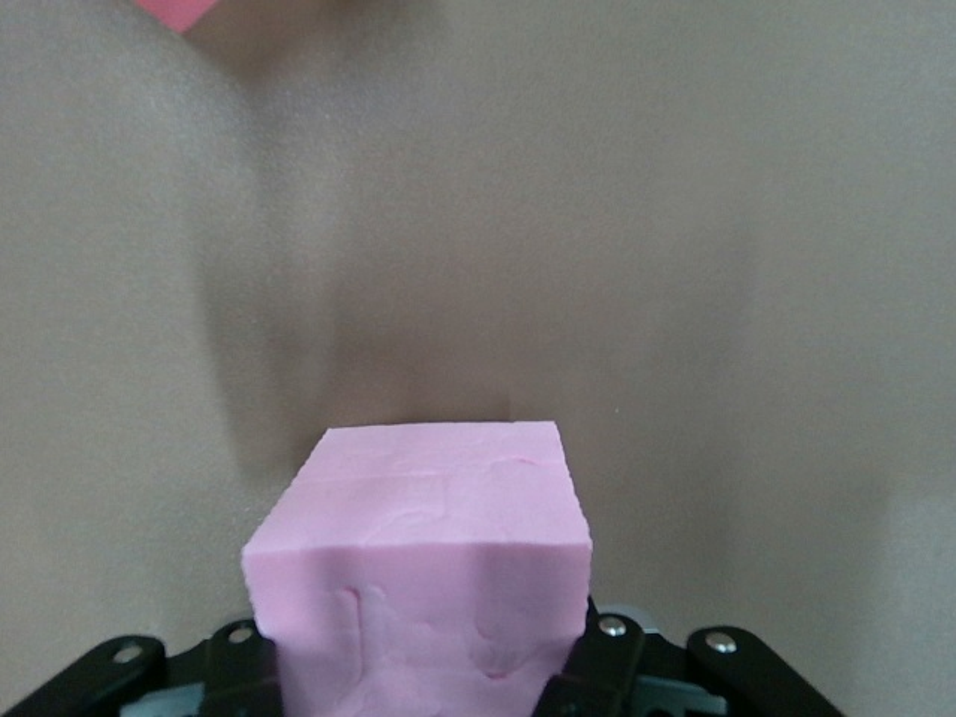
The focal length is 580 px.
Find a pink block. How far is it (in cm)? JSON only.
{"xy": [416, 568], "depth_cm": 10.0}
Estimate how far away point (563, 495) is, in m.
0.12
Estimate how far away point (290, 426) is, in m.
0.15
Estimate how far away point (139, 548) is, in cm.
15.8
